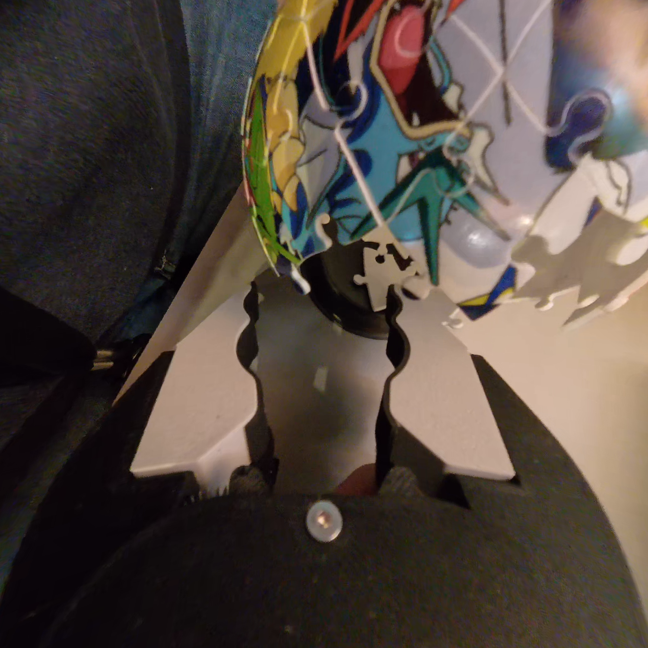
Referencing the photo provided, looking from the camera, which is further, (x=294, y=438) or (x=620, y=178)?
(x=294, y=438)

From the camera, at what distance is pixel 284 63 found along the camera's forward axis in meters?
0.060

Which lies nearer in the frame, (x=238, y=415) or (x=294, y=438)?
(x=238, y=415)

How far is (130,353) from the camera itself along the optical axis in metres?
0.149

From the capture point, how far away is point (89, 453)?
64mm

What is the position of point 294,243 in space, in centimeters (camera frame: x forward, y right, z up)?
(7.2, -0.7, 2.0)

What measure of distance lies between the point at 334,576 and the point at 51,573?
4.4cm

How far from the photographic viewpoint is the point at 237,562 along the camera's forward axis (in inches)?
1.81

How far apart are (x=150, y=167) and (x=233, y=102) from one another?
0.116 m

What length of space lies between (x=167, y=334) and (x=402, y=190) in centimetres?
13.4

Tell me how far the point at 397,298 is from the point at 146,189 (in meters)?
0.126

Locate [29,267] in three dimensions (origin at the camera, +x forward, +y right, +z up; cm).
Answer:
(9.6, -9.5, 1.8)

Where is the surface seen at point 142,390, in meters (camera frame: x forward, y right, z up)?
(0.078, -0.047, -0.017)

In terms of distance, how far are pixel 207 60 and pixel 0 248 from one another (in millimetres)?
193

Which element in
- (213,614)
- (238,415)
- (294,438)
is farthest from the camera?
(294,438)

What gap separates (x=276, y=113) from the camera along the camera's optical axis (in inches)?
2.50

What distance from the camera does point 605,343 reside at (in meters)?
0.176

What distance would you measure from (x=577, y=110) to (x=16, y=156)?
0.427 feet

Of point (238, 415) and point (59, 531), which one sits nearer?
point (59, 531)

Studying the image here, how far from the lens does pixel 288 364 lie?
0.152m

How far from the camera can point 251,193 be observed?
0.274 feet

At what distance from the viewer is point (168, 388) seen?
0.259ft

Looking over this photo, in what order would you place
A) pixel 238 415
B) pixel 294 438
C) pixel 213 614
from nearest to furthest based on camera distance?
pixel 213 614 → pixel 238 415 → pixel 294 438
